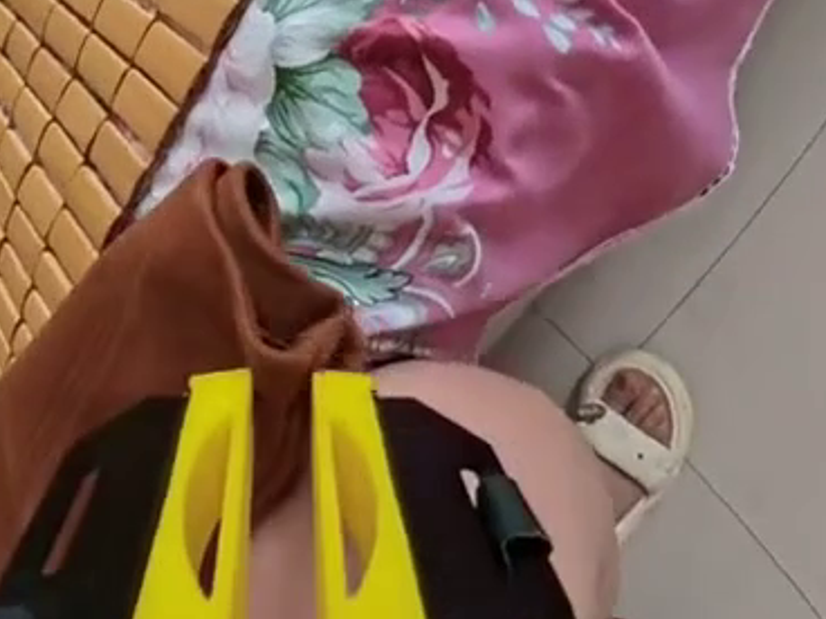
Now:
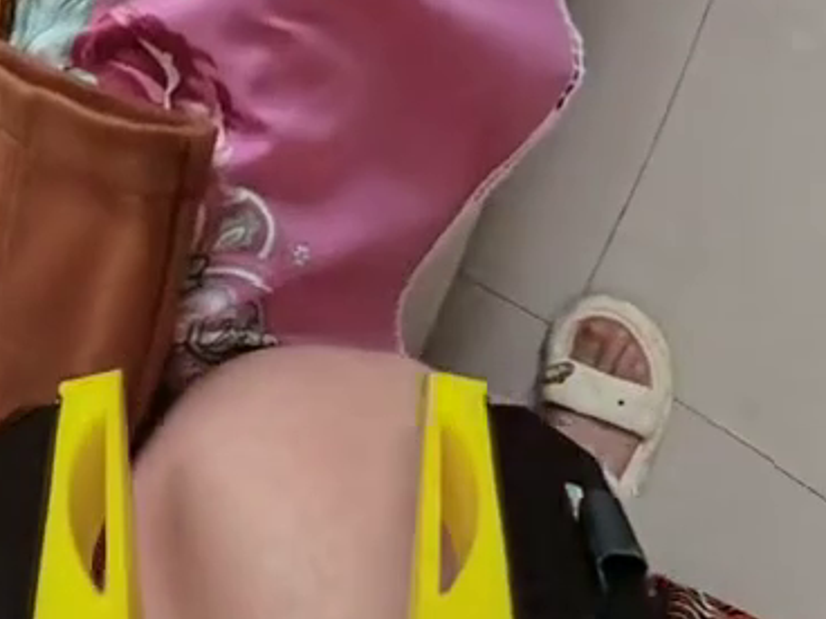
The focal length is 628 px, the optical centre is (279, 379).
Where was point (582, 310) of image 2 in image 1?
[624, 360]
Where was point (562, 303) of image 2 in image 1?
[609, 349]
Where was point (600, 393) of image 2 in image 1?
[623, 441]
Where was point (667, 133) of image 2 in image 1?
[757, 222]
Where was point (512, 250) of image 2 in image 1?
[583, 288]
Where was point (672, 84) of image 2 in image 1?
[773, 178]
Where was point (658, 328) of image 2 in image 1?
[689, 394]
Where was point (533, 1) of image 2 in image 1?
[715, 94]
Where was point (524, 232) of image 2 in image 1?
[599, 275]
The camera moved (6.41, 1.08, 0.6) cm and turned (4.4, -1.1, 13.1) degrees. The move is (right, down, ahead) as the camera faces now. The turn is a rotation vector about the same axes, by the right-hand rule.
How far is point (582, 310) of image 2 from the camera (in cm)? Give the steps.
Same point in image 1: (624, 360)
Lens distortion: too large to triangulate
Depth by eye ≈ 52.8 cm
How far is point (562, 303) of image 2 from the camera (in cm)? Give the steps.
Same point in image 1: (609, 349)
Lens distortion: too large to triangulate
Depth by eye ≈ 55.3 cm
